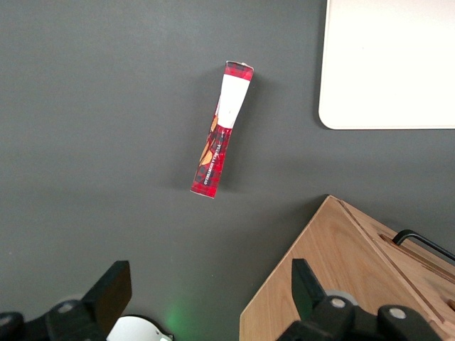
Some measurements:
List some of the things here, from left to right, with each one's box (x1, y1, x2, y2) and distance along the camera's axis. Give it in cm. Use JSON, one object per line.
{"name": "wooden box", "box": [240, 196, 455, 341], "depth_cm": 40.2}
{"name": "white tray", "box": [319, 0, 455, 129], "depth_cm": 46.7}

